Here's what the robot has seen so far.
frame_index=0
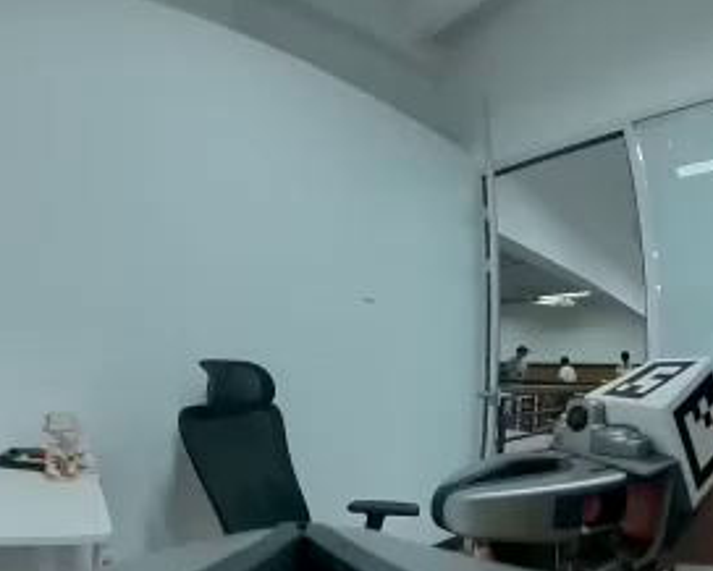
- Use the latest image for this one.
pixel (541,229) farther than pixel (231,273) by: 0.92 m
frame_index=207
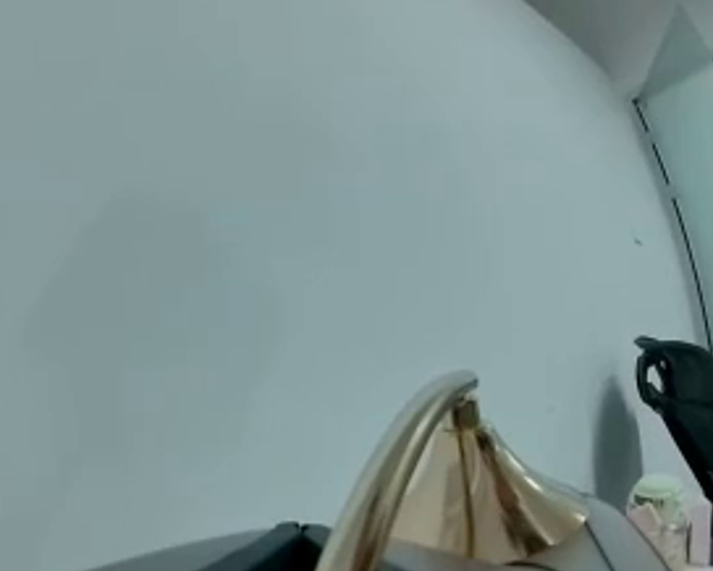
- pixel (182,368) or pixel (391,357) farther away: pixel (391,357)
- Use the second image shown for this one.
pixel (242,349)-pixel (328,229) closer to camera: pixel (242,349)
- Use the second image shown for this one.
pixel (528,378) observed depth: 0.73 m
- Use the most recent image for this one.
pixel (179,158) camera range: 0.44 m
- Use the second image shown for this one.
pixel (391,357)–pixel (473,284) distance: 0.24 m
